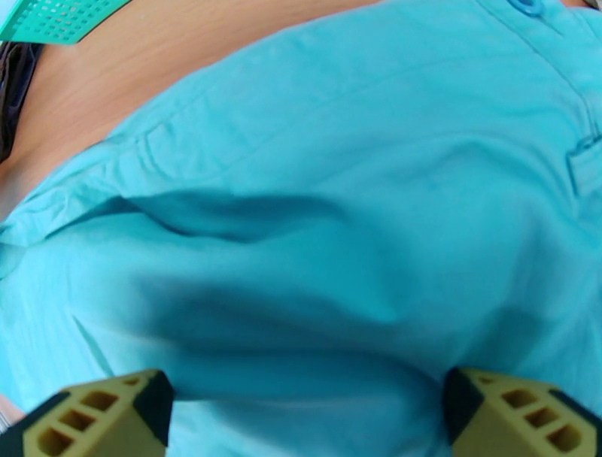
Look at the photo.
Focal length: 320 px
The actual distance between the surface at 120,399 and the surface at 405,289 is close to nine centimetres.
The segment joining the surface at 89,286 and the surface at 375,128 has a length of fifteen centimetres.
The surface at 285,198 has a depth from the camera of eleven centimetres.
